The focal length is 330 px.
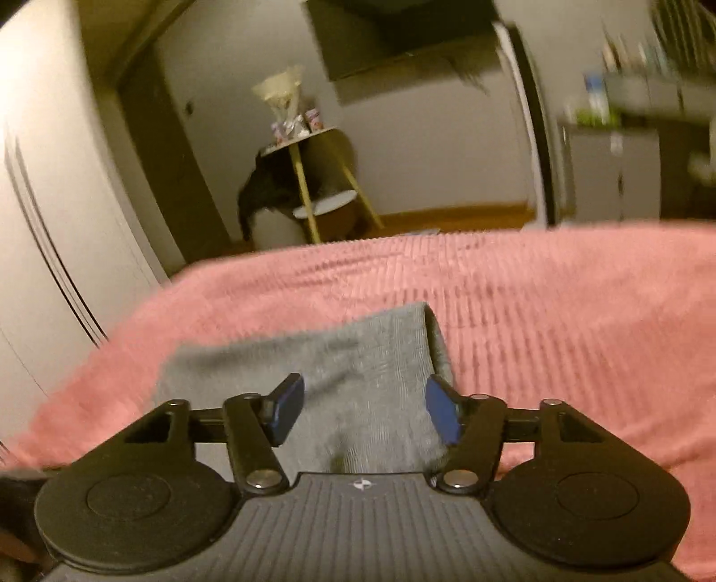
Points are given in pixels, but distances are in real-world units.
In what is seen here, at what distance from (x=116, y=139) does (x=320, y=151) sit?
75.96 inches

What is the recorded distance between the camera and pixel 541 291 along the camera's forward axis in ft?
1.026

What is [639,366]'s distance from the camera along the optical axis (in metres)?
0.196

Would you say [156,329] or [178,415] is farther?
[156,329]

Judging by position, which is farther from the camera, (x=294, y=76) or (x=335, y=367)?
(x=294, y=76)

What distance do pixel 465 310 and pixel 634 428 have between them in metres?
0.204

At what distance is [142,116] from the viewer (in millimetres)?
2072

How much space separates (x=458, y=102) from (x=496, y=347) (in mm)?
1632

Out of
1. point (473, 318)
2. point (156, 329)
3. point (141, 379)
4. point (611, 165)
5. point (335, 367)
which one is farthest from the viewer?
point (611, 165)

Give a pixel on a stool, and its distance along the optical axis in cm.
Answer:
[326, 203], 181.7 cm

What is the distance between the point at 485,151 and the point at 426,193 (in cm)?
42.6

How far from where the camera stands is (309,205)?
5.517 feet

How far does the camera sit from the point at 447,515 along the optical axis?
4.8 cm

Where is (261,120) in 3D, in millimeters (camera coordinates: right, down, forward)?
(-657, -1217, 1887)

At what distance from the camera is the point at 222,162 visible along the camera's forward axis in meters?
2.208

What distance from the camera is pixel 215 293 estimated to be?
0.596 metres

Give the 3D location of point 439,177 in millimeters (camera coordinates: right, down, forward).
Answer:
(434, -709, 1727)

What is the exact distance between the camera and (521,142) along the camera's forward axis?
1414mm
